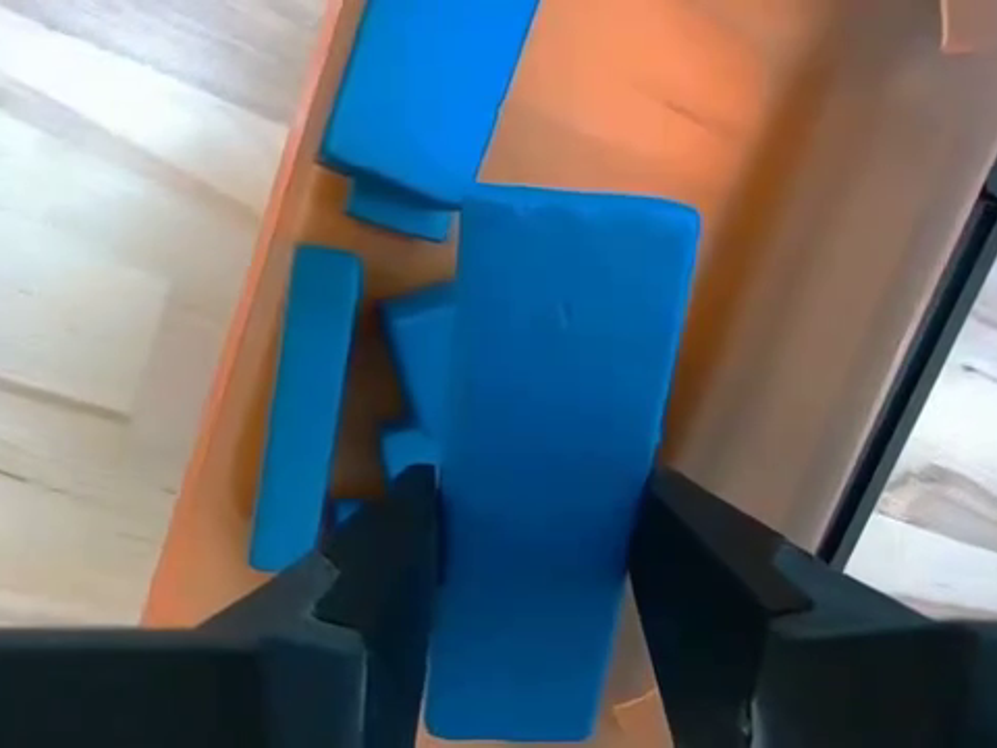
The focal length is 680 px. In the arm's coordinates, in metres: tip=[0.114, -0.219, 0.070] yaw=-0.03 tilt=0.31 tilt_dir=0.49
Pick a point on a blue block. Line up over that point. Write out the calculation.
Blue block: at (555, 449)
Spot straight below the gripper: (518, 492)
Offset right in the image: about -0.002 m
Offset up in the image: about 0.014 m
Image right, in the arm's axes = (cos(yaw), sin(yaw)) = (cos(-0.03), sin(-0.03)) = (1.000, -0.030)
Image up, in the arm's axes = (-sin(yaw), cos(yaw)) = (0.030, 1.000)
Move = offset right * image right + offset up * image up = -0.002 * (1.000, -0.030) + 0.014 * (0.030, 1.000) = (-0.002, 0.014) m
Goal = tip + move = (0.114, -0.219) + (-0.002, 0.014) = (0.112, -0.205) m
Length of the move = sqrt((-0.002)^2 + 0.014^2) = 0.014 m
Already lined up (within 0.02 m)? 0.014 < 0.02, so yes
